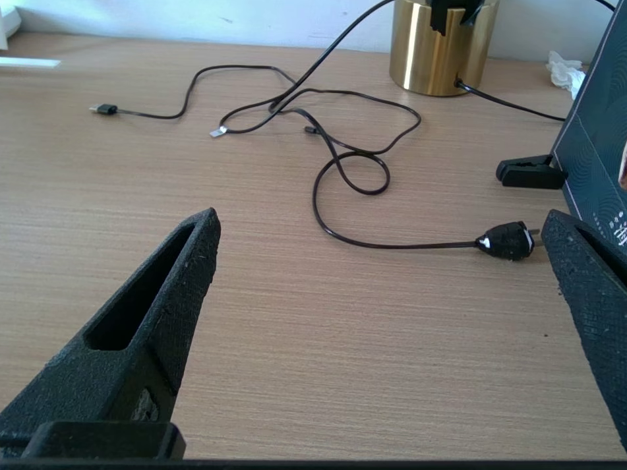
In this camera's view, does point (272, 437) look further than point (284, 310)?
No

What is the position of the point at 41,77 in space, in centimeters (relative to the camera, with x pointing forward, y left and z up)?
(55.4, 33.8, 19.7)

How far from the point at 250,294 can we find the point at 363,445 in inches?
5.34

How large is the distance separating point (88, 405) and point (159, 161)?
404 millimetres

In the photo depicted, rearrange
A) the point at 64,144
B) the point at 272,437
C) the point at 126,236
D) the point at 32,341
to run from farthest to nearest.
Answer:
the point at 64,144
the point at 126,236
the point at 32,341
the point at 272,437

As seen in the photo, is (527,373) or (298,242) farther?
(298,242)

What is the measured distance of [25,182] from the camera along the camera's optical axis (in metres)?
0.42

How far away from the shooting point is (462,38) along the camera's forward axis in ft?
1.46

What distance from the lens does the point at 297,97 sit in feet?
1.67

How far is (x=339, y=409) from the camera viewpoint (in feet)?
0.87

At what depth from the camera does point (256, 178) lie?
16.36 inches

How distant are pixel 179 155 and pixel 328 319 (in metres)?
0.24

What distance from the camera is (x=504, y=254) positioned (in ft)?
1.08

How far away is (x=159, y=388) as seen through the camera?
84 millimetres

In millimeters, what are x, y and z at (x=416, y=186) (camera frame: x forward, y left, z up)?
(399, -99, 47)

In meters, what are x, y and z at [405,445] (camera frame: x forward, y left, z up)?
(0.247, -0.055, -0.126)

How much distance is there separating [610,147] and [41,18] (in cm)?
73.0

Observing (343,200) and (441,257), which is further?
(343,200)

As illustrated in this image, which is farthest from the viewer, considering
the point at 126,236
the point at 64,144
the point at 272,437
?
the point at 64,144

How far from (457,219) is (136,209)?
289 mm

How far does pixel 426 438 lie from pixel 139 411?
0.22 metres

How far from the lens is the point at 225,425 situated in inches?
10.35

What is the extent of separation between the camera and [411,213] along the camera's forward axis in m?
0.38
